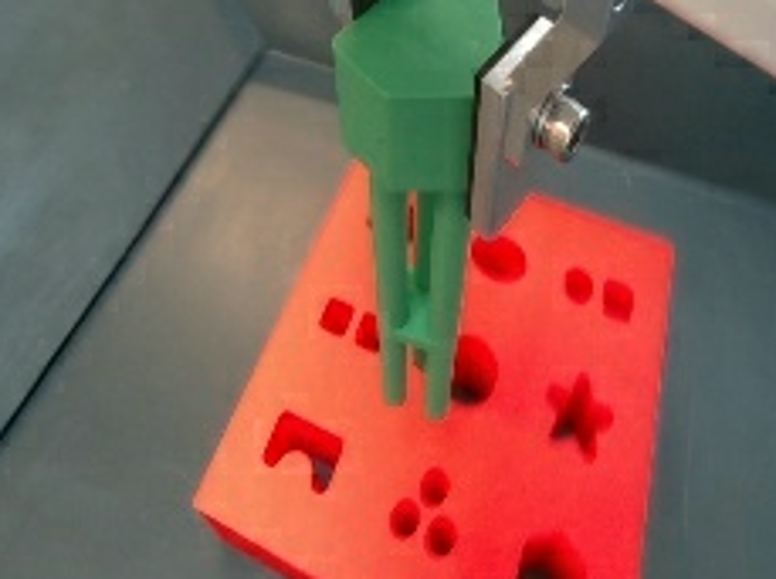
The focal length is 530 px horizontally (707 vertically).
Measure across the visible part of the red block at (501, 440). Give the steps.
Real size ≈ 23.1 cm
Opposite edges: (243, 401), (648, 463)
Size in the image = sqrt((648 - 243)^2 + (463 - 401)^2) = 410 px
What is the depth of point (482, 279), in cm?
34.5
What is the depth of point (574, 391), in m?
0.317
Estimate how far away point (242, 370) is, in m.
0.375
